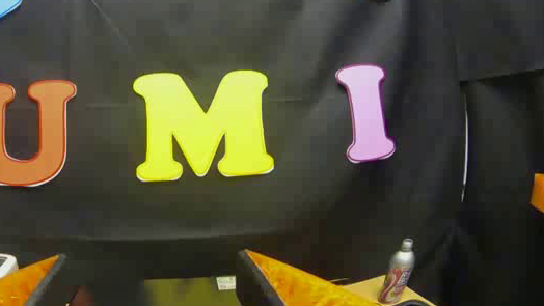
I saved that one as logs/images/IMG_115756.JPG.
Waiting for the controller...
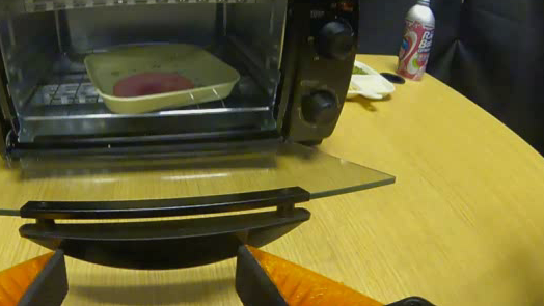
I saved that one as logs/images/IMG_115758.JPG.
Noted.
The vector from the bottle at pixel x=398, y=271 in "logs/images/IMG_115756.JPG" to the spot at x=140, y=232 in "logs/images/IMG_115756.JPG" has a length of 0.626 m.
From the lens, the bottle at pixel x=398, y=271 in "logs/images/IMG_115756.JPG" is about 0.670 m away.
